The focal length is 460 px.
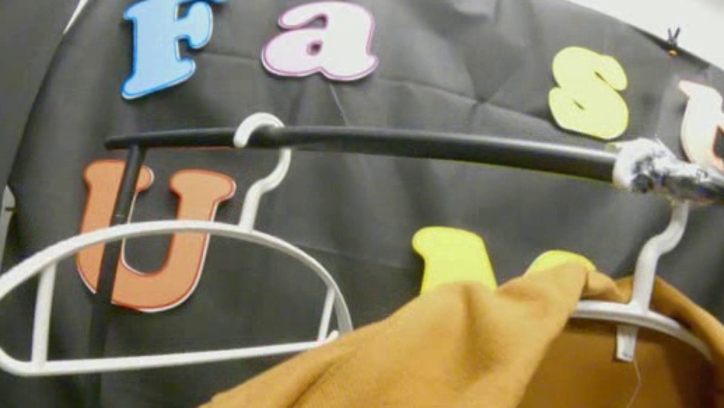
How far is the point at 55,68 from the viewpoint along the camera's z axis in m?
0.739

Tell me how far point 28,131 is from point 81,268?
1.152 feet

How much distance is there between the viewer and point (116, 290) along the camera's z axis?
0.642m

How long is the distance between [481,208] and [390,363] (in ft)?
2.000

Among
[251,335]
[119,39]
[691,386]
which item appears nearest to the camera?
[691,386]

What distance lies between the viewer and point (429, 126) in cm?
73.7

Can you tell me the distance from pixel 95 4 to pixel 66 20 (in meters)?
0.083

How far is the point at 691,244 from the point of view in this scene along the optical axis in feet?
2.353

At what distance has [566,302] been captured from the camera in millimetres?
143

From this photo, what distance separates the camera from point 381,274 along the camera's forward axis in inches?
26.48

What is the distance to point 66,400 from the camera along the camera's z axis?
2.029 feet

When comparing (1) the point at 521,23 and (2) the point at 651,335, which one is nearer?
(2) the point at 651,335

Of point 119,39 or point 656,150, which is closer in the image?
point 656,150

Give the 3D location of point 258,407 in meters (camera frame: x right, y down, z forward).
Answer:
(-0.031, 0.067, 0.118)

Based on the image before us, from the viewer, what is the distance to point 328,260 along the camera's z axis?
67.5 cm

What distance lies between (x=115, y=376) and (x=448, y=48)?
87.0cm

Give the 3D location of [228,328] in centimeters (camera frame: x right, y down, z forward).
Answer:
(-20.2, 20.8, 63.9)

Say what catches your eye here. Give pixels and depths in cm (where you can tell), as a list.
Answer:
- black upright pole (93, 394): 33.0 cm
- black rail (511, 154): 20.4 cm
- empty white hanger (132, 303)
